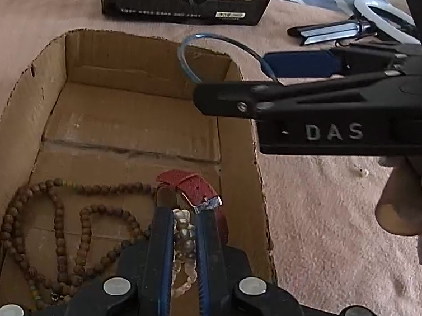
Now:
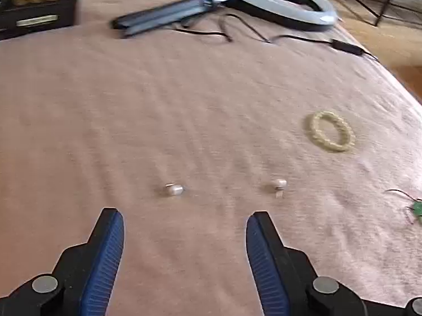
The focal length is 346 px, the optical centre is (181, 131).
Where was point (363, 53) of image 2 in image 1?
out of view
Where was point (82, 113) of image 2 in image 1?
hidden
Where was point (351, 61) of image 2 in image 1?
out of view
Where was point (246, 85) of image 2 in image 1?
hidden
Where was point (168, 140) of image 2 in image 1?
hidden
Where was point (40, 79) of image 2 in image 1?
[244, 66]
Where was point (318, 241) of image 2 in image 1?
out of view
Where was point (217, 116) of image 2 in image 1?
hidden
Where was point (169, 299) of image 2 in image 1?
[368, 251]
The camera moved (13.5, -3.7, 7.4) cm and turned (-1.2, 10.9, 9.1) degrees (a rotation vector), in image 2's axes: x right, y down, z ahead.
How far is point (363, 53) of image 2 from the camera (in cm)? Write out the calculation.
Match in image 1: out of view, so can't triangulate
Depth: about 55.6 cm
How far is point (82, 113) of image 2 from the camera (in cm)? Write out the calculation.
Match in image 1: hidden, so can't triangulate
Depth: about 32.2 cm
